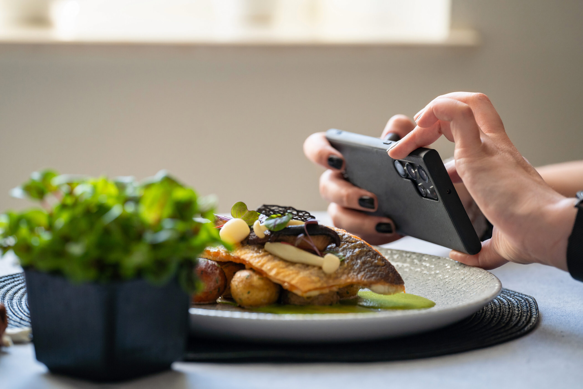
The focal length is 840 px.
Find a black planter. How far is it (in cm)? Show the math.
Position in the image: (106, 326)
Opposite edges: (31, 320), (186, 333)
Size in pixels = sqrt((186 - 31)^2 + (333 - 320)^2) = 156 px
Actual size: about 8.7 cm
Distance from the camera = focal length * actual size / size in pixels = 840 * 8.7 / 156 = 46.8 cm
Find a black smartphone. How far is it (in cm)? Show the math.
Position in the image: (408, 189)
Opposite edges: (328, 130), (481, 248)
Size in pixels = sqrt((481 - 328)^2 + (248 - 130)^2) = 193 px
Actual size: about 17.2 cm
Distance from the camera = focal length * actual size / size in pixels = 840 * 17.2 / 193 = 74.9 cm
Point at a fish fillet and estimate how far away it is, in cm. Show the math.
Position in the image: (313, 276)
Opposite edges: (203, 256), (399, 274)
Size in pixels = sqrt((399 - 203)^2 + (274 - 256)^2) = 197 px
Actual size: about 14.5 cm
Distance from the camera = focal length * actual size / size in pixels = 840 * 14.5 / 197 = 61.8 cm
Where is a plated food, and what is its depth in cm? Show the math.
Position in the image: (298, 265)
Opposite edges: (205, 251), (432, 304)
Size in pixels = sqrt((432 - 205)^2 + (304 - 251)^2) = 233 px
Actual size: about 17.4 cm
Distance from the camera = focal length * actual size / size in pixels = 840 * 17.4 / 233 = 62.7 cm
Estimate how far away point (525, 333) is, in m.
0.57
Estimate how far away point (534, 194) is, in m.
0.62
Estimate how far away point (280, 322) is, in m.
0.51
